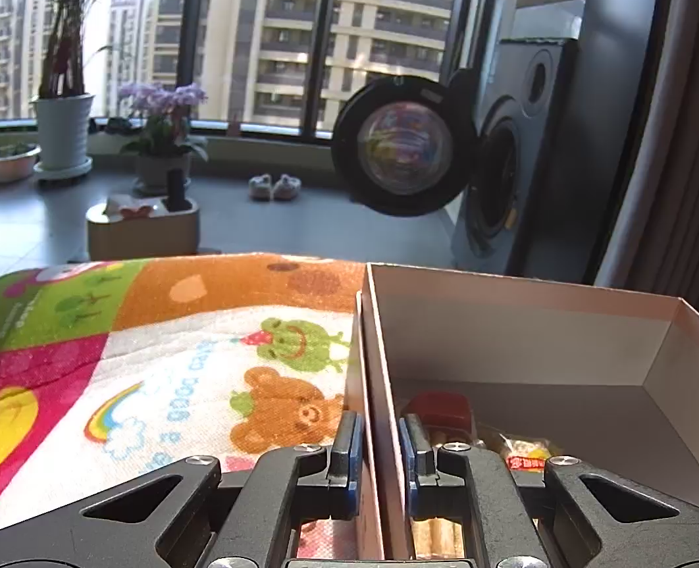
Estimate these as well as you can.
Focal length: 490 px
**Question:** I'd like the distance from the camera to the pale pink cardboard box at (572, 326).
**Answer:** The pale pink cardboard box at (572, 326) sits about 25.3 cm away.

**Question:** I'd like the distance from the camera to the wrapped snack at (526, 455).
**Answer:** The wrapped snack at (526, 455) sits about 21.4 cm away.

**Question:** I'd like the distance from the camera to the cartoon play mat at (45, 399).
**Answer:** The cartoon play mat at (45, 399) sits about 27.0 cm away.

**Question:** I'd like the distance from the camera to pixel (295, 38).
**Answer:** Pixel (295, 38) sits about 228.5 cm away.

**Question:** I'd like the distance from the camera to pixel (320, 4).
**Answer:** Pixel (320, 4) sits about 217.4 cm away.

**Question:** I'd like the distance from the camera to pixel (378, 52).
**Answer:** Pixel (378, 52) sits about 231.7 cm away.

